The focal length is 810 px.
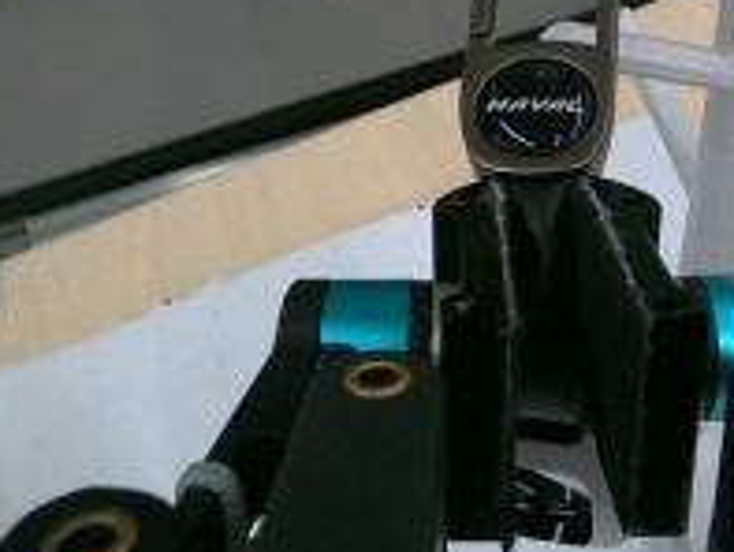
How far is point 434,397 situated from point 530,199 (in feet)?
0.165

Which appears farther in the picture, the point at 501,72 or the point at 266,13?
the point at 266,13

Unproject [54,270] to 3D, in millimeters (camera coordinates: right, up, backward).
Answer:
(-163, 4, -446)

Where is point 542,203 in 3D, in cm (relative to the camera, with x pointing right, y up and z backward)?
(2.5, 1.0, -11.1)

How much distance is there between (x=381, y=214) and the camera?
0.418 metres

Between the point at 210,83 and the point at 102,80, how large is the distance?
225 mm

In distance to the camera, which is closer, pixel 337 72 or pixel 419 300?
pixel 419 300

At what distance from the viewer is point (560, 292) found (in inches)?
4.17

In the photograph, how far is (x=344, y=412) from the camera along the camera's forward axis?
68 millimetres

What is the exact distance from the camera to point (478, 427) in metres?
0.081

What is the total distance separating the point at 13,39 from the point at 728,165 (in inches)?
69.47

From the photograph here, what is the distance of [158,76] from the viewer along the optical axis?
5.041 ft

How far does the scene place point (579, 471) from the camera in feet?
0.344

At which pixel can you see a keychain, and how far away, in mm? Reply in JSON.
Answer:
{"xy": [542, 87], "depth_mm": 117}

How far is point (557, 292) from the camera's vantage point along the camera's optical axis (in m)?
0.106

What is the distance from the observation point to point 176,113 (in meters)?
1.468

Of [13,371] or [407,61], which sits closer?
[13,371]

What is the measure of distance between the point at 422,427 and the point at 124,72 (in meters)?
1.613
